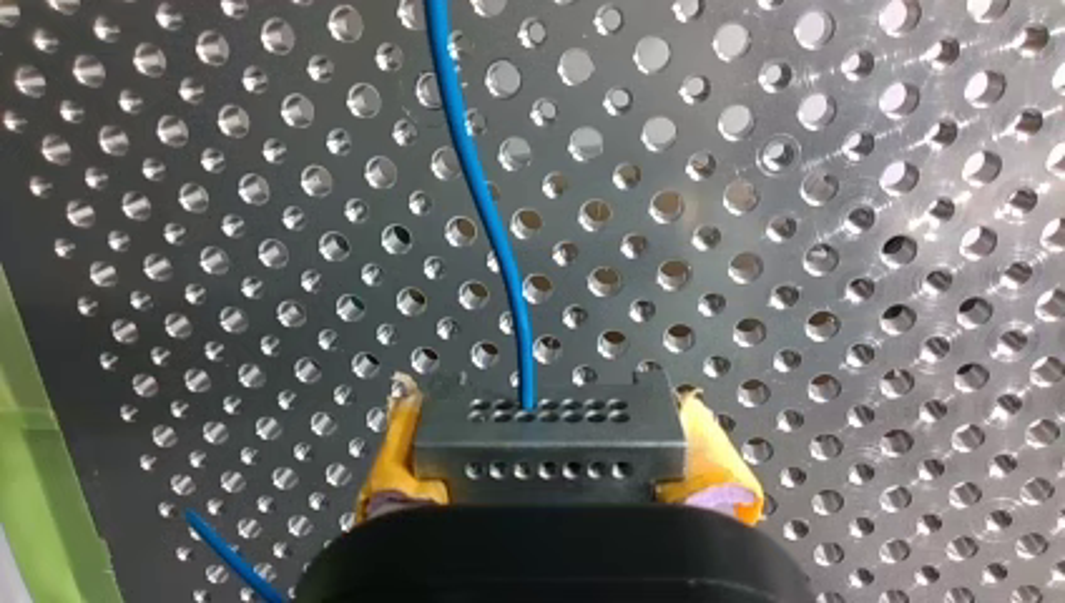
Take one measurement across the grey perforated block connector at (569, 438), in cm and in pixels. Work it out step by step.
Actual span: about 4.2 cm
Edge pixels: (415, 440), (681, 437)
Span in the image = sqrt((681 - 415)^2 + (440 - 437)^2) = 266 px
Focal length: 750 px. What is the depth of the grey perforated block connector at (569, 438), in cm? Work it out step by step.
Depth = focal length * actual span / span in the image = 750 * 4.2 / 266 = 11.8 cm
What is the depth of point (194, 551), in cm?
28.5
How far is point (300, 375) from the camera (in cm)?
25.0
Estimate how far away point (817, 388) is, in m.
0.230
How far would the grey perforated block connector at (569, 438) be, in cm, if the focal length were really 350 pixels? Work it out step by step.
Depth = focal length * actual span / span in the image = 350 * 4.2 / 266 = 5.5 cm
